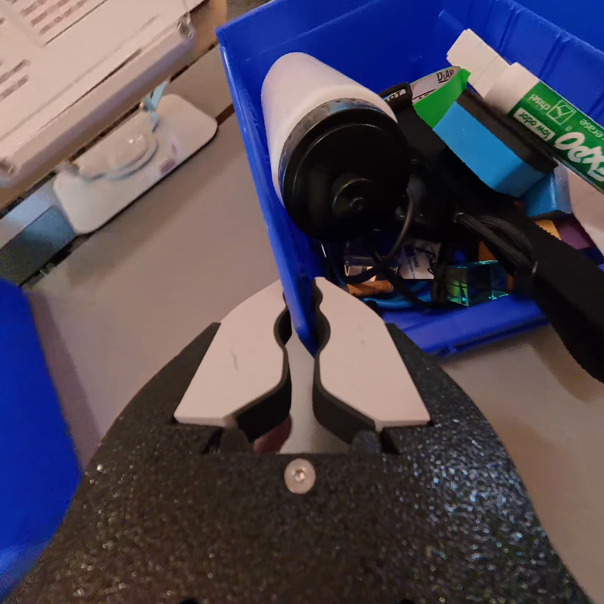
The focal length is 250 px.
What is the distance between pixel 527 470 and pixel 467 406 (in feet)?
0.433

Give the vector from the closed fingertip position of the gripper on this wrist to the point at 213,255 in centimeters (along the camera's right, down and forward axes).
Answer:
(-8.9, -3.7, 11.3)

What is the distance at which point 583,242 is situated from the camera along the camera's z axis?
14.3cm

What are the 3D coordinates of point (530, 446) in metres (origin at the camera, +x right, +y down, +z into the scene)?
(0.132, 0.083, 0.146)

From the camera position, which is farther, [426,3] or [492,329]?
[426,3]

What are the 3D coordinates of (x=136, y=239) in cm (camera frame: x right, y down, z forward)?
(-19.0, -7.2, 29.1)

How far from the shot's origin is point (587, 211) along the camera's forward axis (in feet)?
0.426

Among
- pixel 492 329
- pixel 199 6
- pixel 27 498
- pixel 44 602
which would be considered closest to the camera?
pixel 44 602

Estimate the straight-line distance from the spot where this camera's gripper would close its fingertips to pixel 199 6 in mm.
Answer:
294

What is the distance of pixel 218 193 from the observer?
0.948 ft

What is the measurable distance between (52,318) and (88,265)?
0.066 m

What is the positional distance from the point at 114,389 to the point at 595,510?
0.330m

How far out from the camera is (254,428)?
0.069 meters

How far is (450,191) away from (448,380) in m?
0.114

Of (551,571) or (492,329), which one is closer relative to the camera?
(551,571)

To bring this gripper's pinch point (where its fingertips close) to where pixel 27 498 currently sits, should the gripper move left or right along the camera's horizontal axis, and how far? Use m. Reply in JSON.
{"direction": "left", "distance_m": 0.168}

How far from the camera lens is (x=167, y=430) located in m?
0.061

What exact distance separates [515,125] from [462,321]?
3.60 inches

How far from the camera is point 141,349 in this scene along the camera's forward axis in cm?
23.2

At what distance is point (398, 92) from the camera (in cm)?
17.5

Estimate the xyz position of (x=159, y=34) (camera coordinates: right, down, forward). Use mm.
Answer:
(-123, -230, 218)

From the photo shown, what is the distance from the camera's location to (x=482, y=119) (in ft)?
0.374

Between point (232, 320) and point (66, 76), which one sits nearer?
point (232, 320)

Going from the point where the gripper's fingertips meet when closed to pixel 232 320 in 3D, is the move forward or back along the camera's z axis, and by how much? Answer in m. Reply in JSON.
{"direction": "back", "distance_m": 0.047}

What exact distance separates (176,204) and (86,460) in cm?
26.1

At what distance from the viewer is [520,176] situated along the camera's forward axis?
11.4 cm

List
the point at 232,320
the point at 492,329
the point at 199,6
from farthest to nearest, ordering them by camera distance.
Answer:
1. the point at 199,6
2. the point at 492,329
3. the point at 232,320
